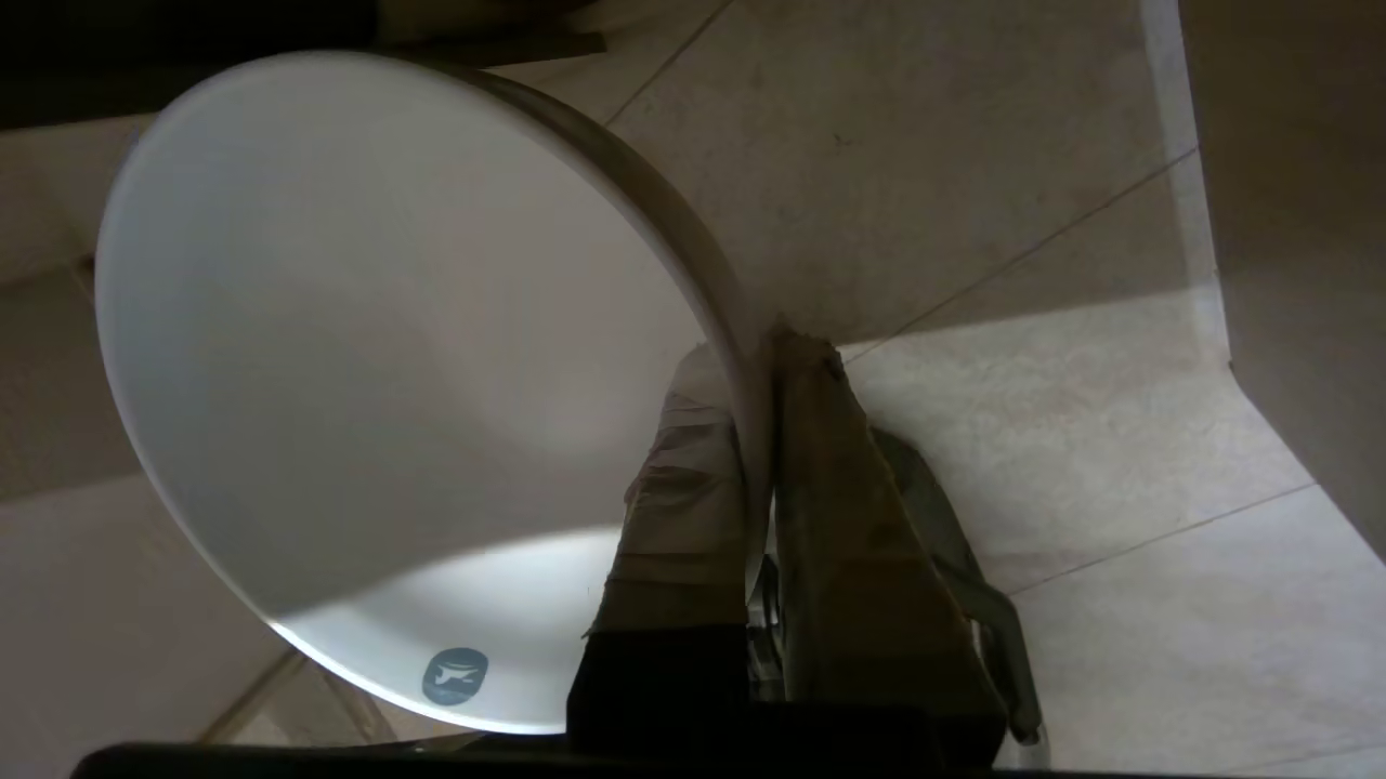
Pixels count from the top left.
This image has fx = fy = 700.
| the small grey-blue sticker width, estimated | 1.3 cm |
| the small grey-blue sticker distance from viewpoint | 15.8 cm |
